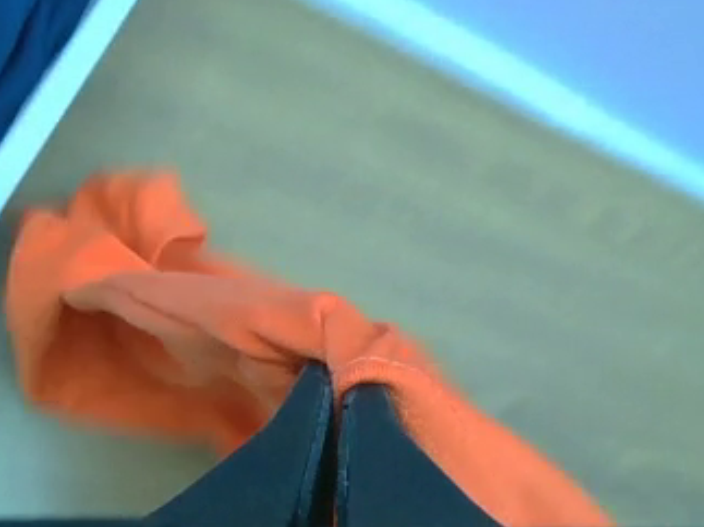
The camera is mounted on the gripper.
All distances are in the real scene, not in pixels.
Any idea how far point [569, 86] is from point [33, 53]? 0.395 metres
How far from the camera would you say point [282, 151] is? 0.531 metres
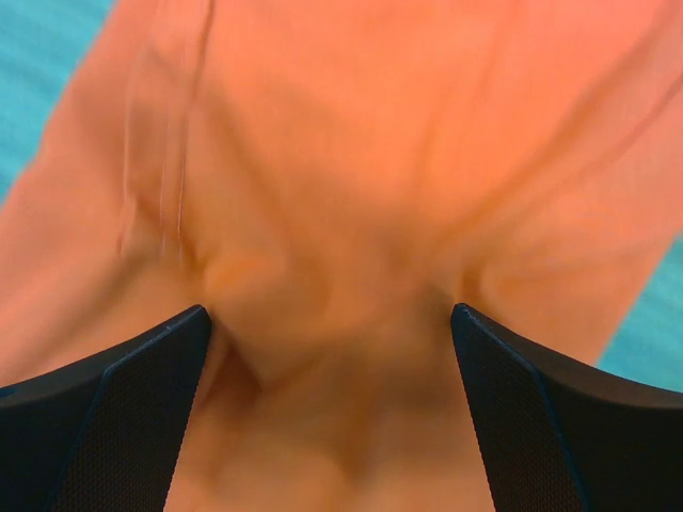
Any idea how far point [435, 436] is from point [289, 274]? 0.080 metres
How far from the camera would you say point [444, 30] is? 0.149 metres
